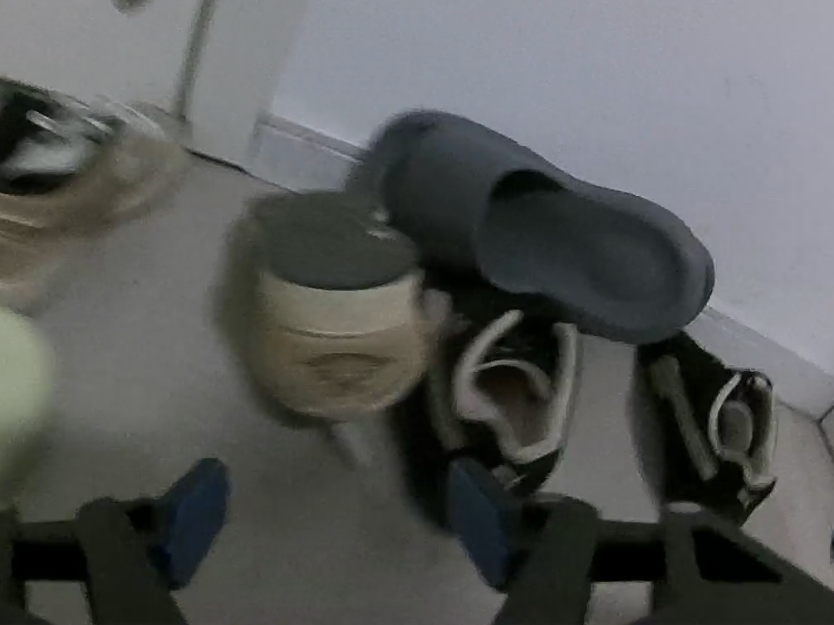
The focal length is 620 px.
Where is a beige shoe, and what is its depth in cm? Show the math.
Position in the image: (342, 334)
Opposite edges: (255, 305), (424, 307)
Size in pixels = √((424 − 255)² + (307 − 305)²) = 169 px
Physical size ≈ 7.7 cm
Distance = focal length × physical size / size in pixels = 620 × 7.7 / 169 = 28.2 cm
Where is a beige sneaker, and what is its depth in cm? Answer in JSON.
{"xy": [20, 215], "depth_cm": 28.1}
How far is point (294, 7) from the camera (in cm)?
42.6
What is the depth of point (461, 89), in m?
0.454
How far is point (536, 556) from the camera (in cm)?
7.8
